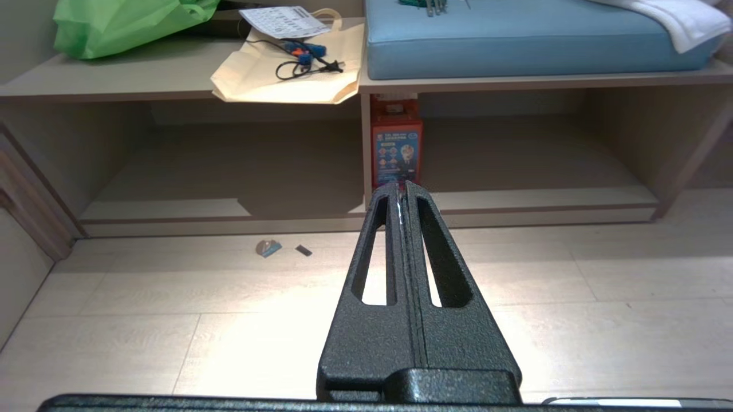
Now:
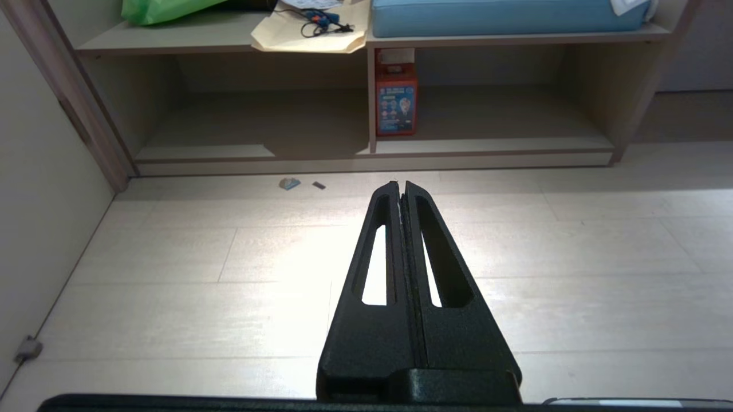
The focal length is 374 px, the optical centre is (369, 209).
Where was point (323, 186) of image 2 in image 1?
[308, 252]
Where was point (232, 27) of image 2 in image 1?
[194, 62]
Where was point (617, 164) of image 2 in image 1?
[661, 219]
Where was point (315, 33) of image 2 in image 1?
[294, 74]
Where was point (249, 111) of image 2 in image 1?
[223, 152]
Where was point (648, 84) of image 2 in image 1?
[708, 133]
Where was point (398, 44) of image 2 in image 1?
[399, 89]
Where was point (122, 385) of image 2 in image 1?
out of view
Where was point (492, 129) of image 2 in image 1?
[510, 177]
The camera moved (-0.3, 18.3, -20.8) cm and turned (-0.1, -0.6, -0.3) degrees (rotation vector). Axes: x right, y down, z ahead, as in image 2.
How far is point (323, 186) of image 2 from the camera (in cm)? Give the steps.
In image 1: (308, 252)
Lens distortion: small
Corrected for the turn = (308, 252) rotated by (0.1, 0.6, 0.3) degrees = (312, 251)
Parallax in y = 251 - 186 = 65 px
Pixels from centre = 251 - 209 = 42 px
Depth = (focal length × move down - pixels from centre × move ahead) / parallax = (374 × 18.3 - 42 × (-20.8)) / 65 = (6844.2 - (-873.6)) / 65 = 7717.8 / 65 = 118.7 cm
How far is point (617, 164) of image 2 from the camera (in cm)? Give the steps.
In image 1: (661, 219)
Lens distortion: small
Corrected for the turn = (661, 219) rotated by (0.1, 0.6, 0.3) degrees = (667, 220)
Parallax in y = 220 - 164 = 56 px
Pixels from centre = 220 - 209 = 11 px
Depth = (focal length × move down - pixels from centre × move ahead) / parallax = (374 × 18.3 - 11 × (-20.8)) / 56 = (6844.2 - (-228.8)) / 56 = 7073 / 56 = 126.3 cm
